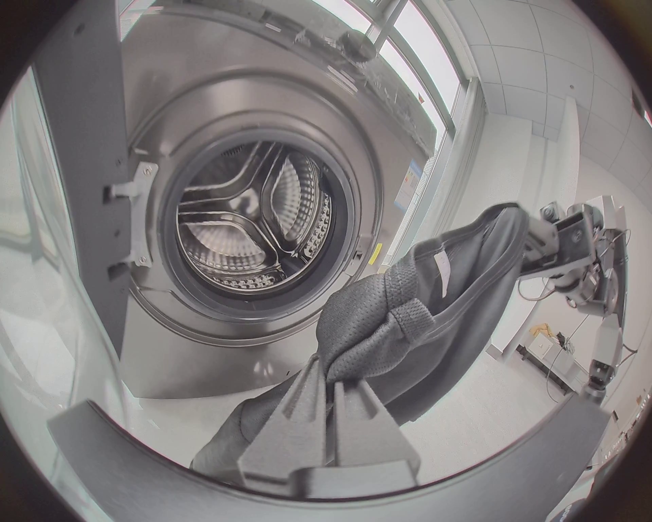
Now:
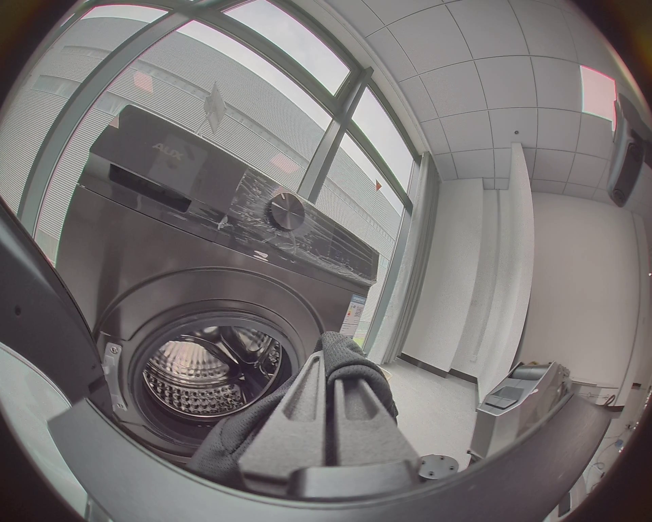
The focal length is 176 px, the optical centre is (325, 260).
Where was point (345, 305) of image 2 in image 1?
[403, 168]
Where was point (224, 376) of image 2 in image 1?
[260, 265]
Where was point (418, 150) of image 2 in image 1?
[466, 74]
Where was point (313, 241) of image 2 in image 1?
[382, 81]
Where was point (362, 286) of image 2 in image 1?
[421, 152]
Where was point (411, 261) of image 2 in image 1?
[448, 187]
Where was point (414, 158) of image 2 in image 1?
[460, 81]
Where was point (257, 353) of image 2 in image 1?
[296, 241]
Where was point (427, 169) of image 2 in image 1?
[475, 95]
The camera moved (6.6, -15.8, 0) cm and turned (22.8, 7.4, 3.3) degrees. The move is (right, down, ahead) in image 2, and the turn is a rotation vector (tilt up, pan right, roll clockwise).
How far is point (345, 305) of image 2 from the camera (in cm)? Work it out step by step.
Match in image 1: (403, 168)
Lens distortion: too large to triangulate
Depth: about 39.0 cm
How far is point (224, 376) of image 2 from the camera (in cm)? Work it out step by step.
Match in image 1: (260, 265)
Lens distortion: too large to triangulate
Depth: about 49.4 cm
